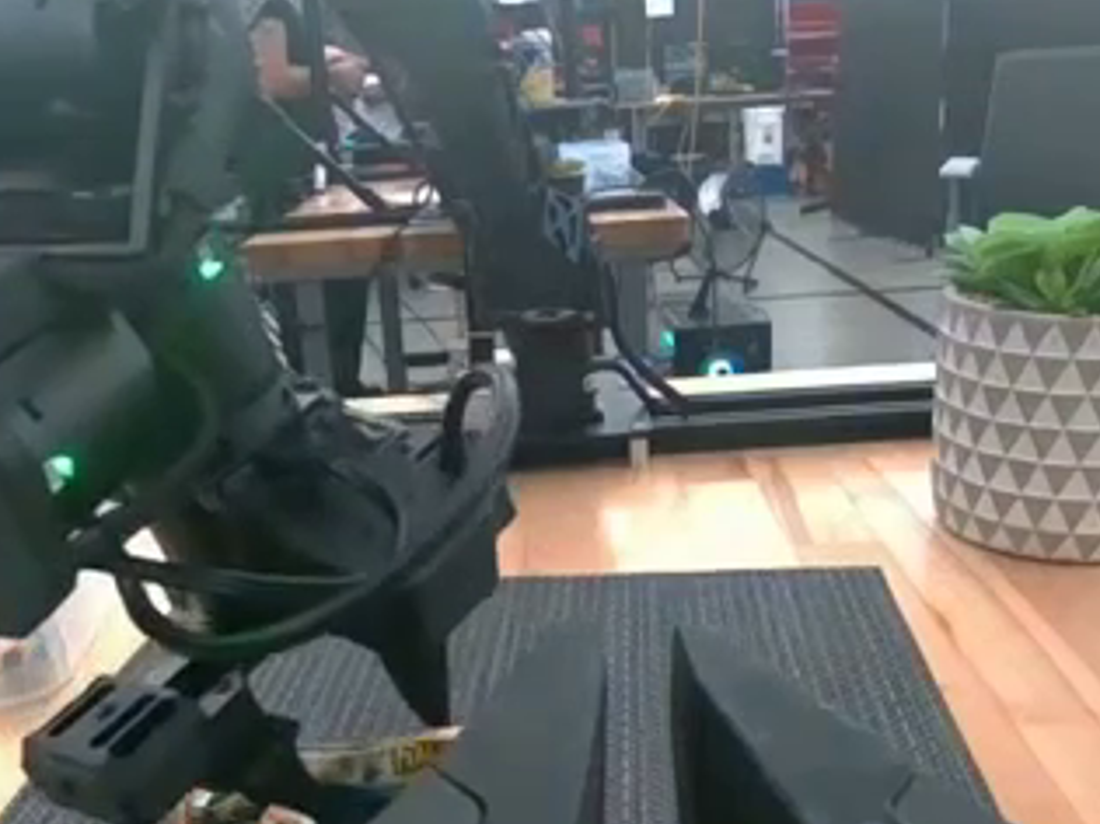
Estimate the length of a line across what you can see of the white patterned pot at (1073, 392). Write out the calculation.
True size: about 12.0 cm
Opposite edges: (1065, 561), (1078, 320)
Size in the image = sqrt((1078 - 1065)^2 + (561 - 320)^2) = 241 px
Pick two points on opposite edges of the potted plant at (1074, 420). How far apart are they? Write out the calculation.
True size: about 17.3 cm
Opposite edges: (1060, 561), (1096, 210)
Size in the image = sqrt((1096 - 1060)^2 + (561 - 210)^2) = 353 px
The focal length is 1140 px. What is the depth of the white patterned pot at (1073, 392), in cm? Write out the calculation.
Distance = focal length * true size / size in the image = 1140 * 12.0 / 241 = 56.8 cm
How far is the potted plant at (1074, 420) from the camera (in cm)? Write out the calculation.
Distance = focal length * true size / size in the image = 1140 * 17.3 / 353 = 55.9 cm
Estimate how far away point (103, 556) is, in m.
0.270
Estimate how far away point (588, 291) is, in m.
0.702
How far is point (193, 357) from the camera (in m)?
0.298
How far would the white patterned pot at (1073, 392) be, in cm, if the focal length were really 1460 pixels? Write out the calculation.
Distance = focal length * true size / size in the image = 1460 * 12.0 / 241 = 72.7 cm
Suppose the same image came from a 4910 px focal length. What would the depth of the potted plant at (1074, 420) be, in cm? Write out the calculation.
Distance = focal length * true size / size in the image = 4910 * 17.3 / 353 = 240.6 cm
